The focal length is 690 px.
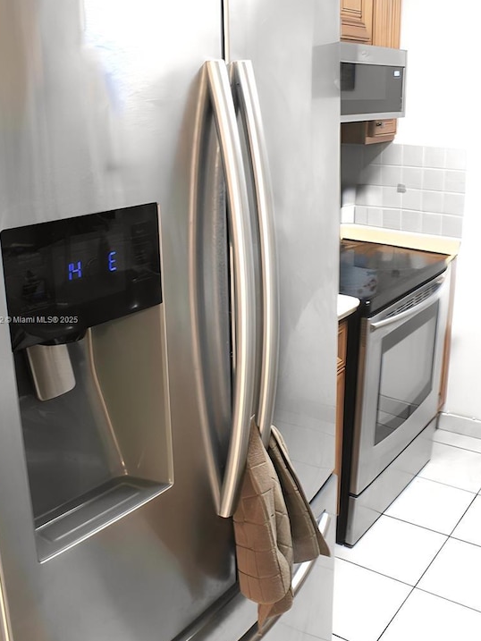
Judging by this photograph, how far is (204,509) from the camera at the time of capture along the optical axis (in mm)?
1073

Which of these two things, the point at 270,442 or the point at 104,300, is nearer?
the point at 104,300

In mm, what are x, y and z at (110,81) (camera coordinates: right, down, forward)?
(-146, -268, 780)

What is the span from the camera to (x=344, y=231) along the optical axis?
10.6 feet

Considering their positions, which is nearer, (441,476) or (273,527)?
(273,527)

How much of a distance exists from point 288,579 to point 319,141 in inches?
29.1

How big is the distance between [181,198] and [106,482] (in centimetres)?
41

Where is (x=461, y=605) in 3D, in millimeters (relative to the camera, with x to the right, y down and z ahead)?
(698, 899, 2178)

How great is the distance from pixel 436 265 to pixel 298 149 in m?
1.70

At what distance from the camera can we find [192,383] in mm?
993

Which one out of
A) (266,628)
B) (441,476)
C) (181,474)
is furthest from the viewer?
(441,476)

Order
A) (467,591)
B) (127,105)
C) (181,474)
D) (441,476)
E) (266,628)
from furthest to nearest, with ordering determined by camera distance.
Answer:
(441,476) → (467,591) → (266,628) → (181,474) → (127,105)

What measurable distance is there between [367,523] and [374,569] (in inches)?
8.0

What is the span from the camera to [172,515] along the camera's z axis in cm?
101

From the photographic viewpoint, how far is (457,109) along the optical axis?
115 inches

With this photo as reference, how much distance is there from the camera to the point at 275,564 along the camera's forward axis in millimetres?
1099

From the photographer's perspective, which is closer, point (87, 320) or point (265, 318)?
point (87, 320)

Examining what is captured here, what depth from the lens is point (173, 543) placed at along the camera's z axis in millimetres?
1025

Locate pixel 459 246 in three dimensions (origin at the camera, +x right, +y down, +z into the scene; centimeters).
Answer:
(97, -33, 304)

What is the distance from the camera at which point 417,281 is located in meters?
2.54

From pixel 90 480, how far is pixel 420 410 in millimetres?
2073

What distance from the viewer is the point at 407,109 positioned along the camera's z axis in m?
3.04

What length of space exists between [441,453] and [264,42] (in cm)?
247
